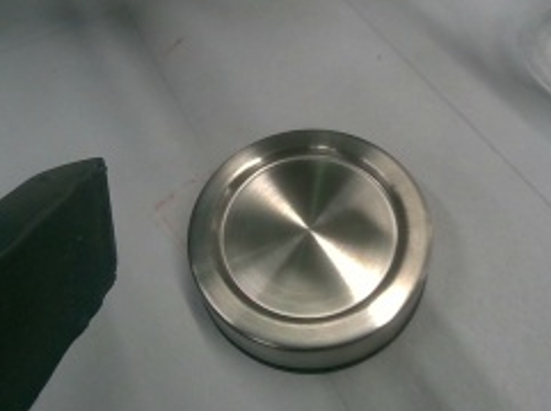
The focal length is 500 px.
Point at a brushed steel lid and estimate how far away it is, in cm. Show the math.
Location: (312, 229)
Edge pixels: (274, 136), (349, 361)
Apparent span = sqrt((349 - 274)^2 + (361 - 136)^2) = 237 px
Real span ≈ 7.2 cm
Distance = focal length * real span / apparent span = 500 * 7.2 / 237 = 15.2 cm
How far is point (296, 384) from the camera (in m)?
0.138
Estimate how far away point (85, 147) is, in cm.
19.0
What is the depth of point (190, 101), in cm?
20.2
